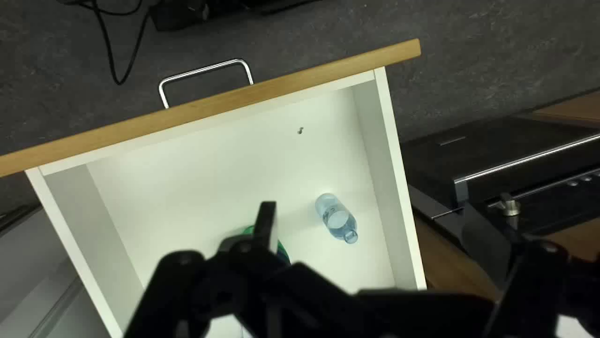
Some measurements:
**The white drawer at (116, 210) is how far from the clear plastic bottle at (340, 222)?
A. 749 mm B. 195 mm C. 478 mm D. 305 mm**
D

